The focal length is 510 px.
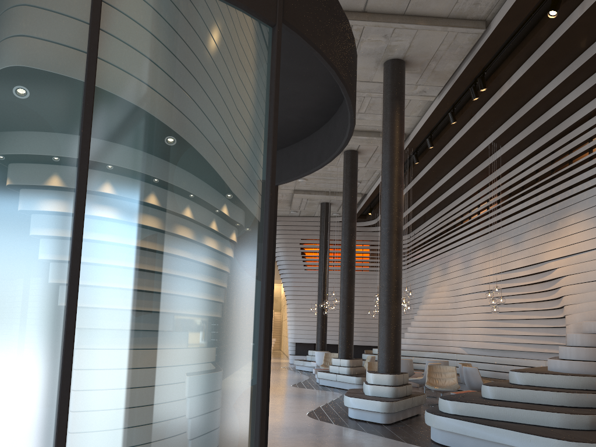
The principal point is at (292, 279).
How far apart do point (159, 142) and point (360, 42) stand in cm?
773

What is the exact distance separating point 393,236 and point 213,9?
701 centimetres

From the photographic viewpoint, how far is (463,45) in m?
8.28

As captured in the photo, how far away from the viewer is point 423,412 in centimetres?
897

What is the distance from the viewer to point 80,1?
4.78 ft

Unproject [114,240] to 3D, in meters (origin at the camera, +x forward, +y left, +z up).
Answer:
(1.45, 0.50, 0.11)

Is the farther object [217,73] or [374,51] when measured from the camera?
[374,51]

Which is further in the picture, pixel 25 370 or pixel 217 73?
pixel 217 73

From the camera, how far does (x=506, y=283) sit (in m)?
11.8

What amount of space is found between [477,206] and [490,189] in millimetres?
926

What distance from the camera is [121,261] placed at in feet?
4.77

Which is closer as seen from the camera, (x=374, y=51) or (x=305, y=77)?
(x=305, y=77)

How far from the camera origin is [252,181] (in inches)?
68.6

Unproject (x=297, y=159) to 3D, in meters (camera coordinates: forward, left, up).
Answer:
(3.84, -0.04, 0.89)

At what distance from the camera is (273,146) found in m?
1.79

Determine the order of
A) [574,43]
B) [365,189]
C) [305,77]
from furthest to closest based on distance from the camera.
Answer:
1. [365,189]
2. [574,43]
3. [305,77]

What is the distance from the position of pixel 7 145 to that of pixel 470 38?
8.34 m

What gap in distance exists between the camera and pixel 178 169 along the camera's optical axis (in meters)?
1.56

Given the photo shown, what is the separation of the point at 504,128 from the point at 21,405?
1108cm

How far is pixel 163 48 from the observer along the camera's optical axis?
156cm

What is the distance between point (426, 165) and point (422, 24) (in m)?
6.38

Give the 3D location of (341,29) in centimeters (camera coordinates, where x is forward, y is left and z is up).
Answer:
(231, -22, 112)

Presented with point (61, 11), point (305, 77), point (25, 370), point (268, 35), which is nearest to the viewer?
point (25, 370)
